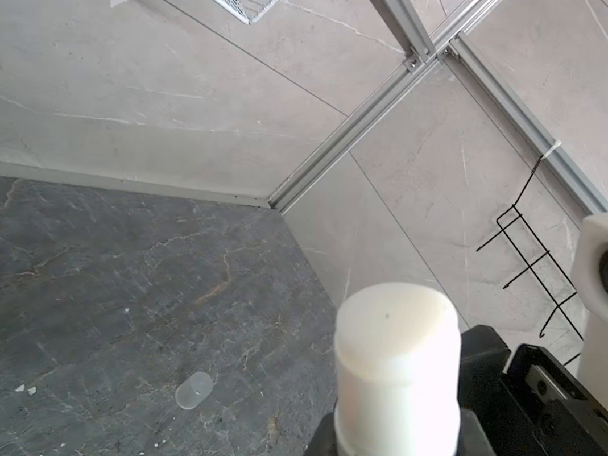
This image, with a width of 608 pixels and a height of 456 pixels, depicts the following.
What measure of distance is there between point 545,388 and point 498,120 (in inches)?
23.32

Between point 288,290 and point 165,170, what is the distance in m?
0.251

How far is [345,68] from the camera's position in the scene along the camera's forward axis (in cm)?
63.8

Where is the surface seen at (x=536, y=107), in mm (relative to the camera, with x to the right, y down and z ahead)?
(406, -200, 590)

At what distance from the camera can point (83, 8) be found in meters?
0.405

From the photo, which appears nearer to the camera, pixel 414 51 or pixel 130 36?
pixel 130 36

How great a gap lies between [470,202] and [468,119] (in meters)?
0.145

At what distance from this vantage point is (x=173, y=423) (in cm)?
41.2

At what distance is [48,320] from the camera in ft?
1.325

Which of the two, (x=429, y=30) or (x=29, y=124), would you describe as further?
(x=429, y=30)

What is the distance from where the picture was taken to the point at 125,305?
1.515ft

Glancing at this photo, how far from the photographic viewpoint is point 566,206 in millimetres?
557

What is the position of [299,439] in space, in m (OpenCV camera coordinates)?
(0.001, 0.245, 0.494)

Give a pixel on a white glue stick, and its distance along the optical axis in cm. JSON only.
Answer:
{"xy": [395, 371], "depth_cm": 5.8}

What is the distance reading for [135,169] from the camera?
1.963 feet

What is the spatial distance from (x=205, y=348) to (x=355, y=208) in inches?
15.83

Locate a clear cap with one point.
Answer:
(193, 388)

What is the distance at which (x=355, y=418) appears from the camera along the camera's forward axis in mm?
65

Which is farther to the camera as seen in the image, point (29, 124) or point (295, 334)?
point (295, 334)
